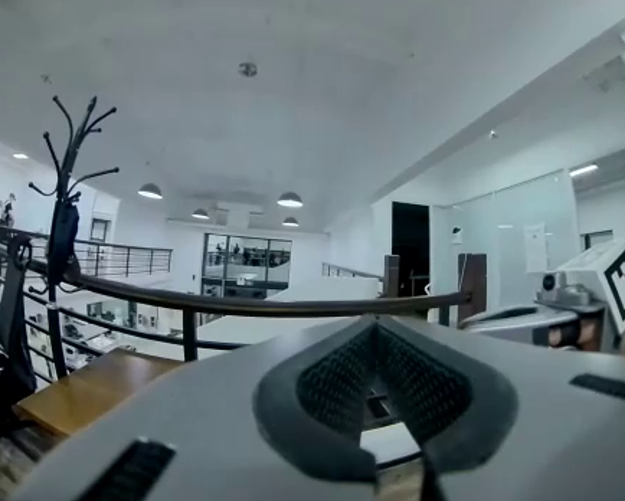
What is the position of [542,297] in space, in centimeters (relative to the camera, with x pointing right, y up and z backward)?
(24.8, -6.6, -16.1)

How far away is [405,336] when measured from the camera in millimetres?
89

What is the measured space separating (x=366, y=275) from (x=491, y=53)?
11.249 ft

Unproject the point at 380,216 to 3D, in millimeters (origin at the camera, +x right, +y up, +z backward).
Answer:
(1222, 600, -3763)

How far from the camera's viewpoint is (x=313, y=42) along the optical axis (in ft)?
6.277

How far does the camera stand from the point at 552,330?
0.361ft

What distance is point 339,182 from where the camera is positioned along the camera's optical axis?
5327mm

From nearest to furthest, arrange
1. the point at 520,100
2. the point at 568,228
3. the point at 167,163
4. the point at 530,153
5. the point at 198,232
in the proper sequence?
the point at 520,100, the point at 568,228, the point at 530,153, the point at 167,163, the point at 198,232

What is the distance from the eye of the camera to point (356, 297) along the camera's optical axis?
2.671 m

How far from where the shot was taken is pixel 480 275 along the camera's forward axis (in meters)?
1.206

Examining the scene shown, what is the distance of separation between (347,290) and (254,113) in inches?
129.47

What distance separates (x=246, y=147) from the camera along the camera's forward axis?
4546 mm

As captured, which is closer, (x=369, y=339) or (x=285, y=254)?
(x=369, y=339)

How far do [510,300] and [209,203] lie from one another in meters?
7.910

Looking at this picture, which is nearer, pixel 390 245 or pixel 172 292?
pixel 172 292

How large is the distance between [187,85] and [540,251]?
5.777 m

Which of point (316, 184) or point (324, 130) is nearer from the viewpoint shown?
point (324, 130)

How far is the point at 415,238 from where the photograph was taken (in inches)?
160.48

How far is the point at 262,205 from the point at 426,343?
25.292 ft

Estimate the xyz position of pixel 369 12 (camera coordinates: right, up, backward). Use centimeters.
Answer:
(42.5, 241.5, -138.8)

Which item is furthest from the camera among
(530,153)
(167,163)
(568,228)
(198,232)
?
(198,232)

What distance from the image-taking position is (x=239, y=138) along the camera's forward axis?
4225mm

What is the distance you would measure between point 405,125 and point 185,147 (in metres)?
4.958
